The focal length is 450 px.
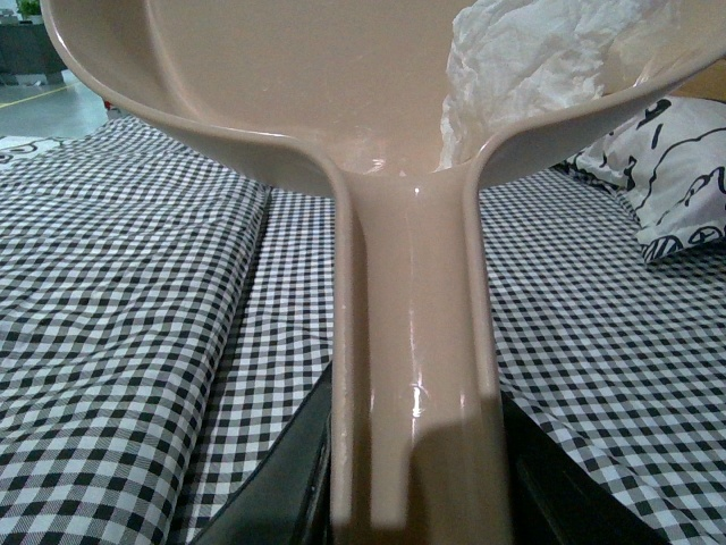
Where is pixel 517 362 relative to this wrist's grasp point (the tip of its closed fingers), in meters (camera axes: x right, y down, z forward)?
(0.174, 0.078, 0.430)

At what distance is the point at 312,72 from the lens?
17.0 cm

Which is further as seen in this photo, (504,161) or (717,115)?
(717,115)

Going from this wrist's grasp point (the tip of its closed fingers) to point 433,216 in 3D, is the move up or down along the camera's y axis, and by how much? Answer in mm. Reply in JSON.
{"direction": "up", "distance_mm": 35}

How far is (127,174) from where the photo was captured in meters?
0.893

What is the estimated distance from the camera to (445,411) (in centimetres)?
7.9

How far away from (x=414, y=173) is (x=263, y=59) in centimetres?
7.8

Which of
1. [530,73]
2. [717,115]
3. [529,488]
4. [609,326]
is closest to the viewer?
[529,488]

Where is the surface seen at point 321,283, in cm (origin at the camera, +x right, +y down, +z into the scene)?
(-6.2, 0.7, 68.9)

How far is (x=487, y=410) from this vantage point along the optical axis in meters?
0.076

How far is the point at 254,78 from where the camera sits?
0.562 feet

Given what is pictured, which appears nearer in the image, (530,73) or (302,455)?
(302,455)

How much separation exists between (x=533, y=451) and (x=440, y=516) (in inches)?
0.73

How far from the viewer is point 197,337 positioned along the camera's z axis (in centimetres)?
47.8

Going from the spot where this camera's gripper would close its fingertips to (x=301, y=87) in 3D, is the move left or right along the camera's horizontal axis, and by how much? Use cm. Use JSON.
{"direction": "left", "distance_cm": 3.2}

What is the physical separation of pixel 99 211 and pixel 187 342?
390mm

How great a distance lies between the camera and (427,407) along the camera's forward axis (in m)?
0.080

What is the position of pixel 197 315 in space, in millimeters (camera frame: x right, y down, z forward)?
(-184, 41, 507)

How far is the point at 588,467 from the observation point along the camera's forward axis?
1.350 ft

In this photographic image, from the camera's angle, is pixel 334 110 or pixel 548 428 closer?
pixel 334 110

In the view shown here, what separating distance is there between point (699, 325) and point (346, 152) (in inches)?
24.64

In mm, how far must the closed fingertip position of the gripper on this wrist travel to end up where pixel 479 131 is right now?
82

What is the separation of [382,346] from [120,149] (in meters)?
1.165

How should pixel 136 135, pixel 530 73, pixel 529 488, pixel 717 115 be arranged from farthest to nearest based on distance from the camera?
pixel 136 135
pixel 717 115
pixel 530 73
pixel 529 488

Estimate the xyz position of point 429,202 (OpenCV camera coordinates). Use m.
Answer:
(0.014, -0.016, 0.098)

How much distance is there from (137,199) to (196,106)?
689 mm

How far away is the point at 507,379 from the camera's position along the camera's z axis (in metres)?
0.508
